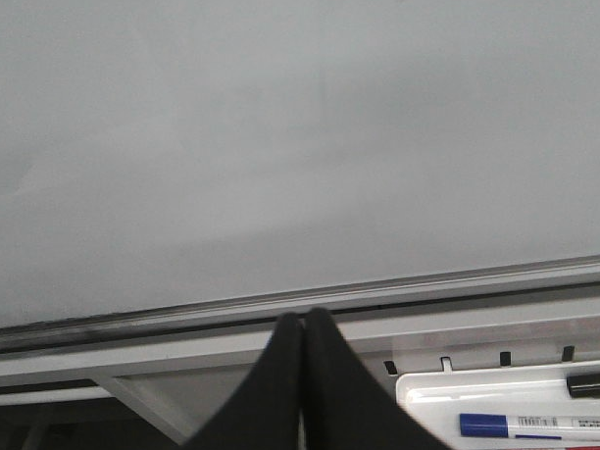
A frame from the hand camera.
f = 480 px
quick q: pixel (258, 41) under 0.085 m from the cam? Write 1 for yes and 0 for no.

0

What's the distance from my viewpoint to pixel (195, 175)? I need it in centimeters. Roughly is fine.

23

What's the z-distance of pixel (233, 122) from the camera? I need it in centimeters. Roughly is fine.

21

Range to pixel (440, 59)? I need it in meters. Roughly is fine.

0.18

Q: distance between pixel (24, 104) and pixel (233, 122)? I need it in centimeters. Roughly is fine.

9

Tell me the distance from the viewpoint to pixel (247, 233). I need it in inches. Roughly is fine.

10

